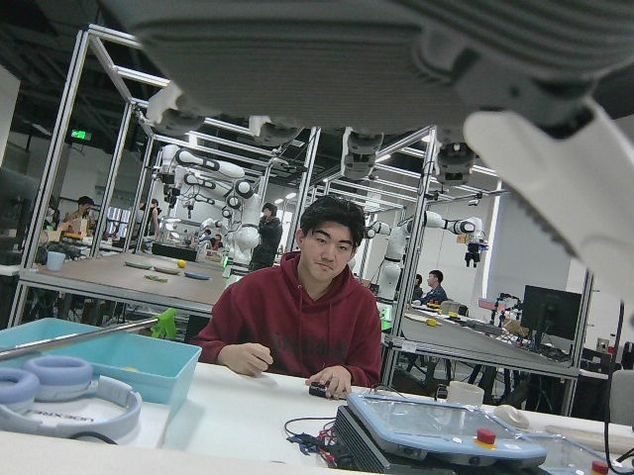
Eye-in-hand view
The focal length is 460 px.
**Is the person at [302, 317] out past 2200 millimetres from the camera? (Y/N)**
N.

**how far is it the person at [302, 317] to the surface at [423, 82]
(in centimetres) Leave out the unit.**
118.5

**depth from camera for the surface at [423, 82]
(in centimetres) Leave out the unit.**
8.3

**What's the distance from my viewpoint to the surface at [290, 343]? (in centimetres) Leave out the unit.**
122.0

